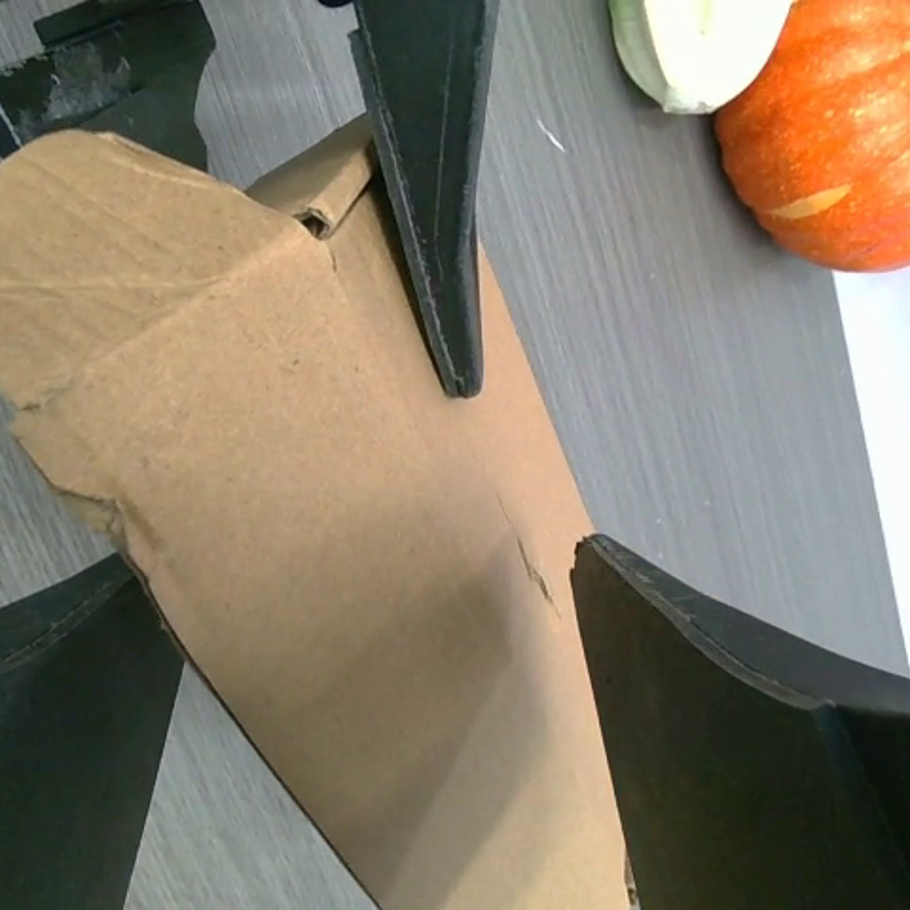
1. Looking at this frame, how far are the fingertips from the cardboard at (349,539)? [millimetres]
38 millimetres.
